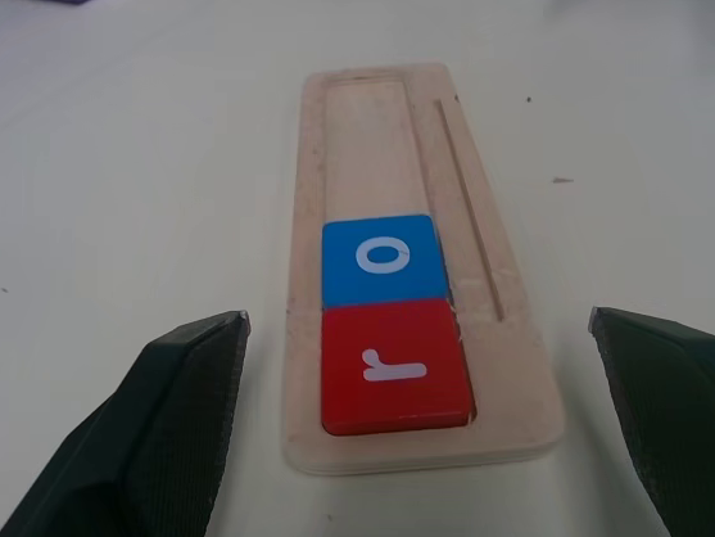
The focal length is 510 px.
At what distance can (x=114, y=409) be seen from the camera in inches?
2.63

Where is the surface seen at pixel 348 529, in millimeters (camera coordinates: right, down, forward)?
(-2, 53, 101)

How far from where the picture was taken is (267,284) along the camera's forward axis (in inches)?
5.93

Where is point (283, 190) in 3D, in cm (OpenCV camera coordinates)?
(-2.6, -2.7, 18.2)

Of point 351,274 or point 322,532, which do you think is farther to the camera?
point 351,274

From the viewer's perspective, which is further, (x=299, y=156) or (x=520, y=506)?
(x=299, y=156)

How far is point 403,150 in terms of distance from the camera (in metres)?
0.18

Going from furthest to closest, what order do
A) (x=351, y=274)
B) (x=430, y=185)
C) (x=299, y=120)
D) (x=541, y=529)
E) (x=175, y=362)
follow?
(x=299, y=120)
(x=430, y=185)
(x=351, y=274)
(x=541, y=529)
(x=175, y=362)

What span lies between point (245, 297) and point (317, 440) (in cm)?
5.7

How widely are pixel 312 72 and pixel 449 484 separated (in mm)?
199

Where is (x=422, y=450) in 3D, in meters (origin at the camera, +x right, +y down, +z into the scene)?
(0.013, 0.036, 0.099)

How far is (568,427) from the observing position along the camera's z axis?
111 millimetres

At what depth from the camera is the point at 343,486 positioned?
0.11m

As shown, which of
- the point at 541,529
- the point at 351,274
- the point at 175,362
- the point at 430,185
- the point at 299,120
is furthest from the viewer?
the point at 299,120

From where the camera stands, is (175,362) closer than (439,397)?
Yes

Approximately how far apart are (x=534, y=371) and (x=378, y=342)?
35mm

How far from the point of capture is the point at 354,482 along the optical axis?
0.11m

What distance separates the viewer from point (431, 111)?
193mm

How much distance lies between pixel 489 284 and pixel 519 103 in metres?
0.11

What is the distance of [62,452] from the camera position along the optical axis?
63 mm

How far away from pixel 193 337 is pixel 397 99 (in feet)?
0.49

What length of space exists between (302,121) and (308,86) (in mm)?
29

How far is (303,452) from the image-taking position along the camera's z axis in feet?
0.34
